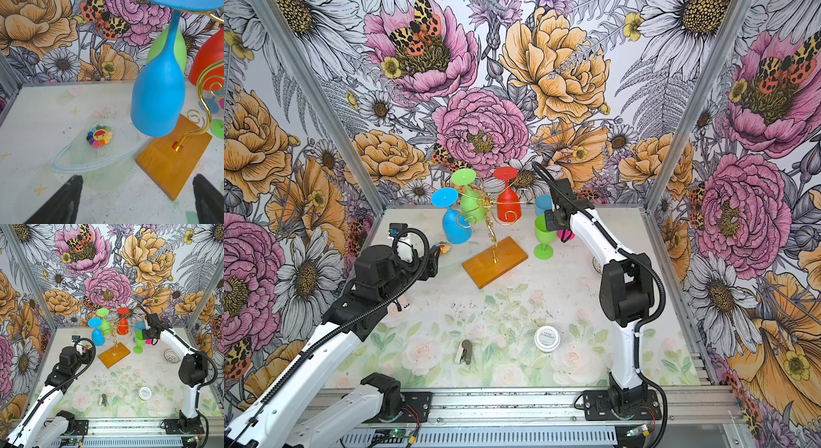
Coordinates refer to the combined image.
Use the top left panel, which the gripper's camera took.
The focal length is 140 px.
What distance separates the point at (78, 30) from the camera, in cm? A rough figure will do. 46 centimetres.
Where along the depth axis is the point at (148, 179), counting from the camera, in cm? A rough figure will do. 34 centimetres.
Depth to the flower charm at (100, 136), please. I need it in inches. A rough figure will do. 16 inches.
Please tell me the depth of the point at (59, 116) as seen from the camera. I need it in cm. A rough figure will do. 48 centimetres.
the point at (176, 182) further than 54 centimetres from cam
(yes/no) No.
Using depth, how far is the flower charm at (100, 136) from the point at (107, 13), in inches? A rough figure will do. 14 inches.
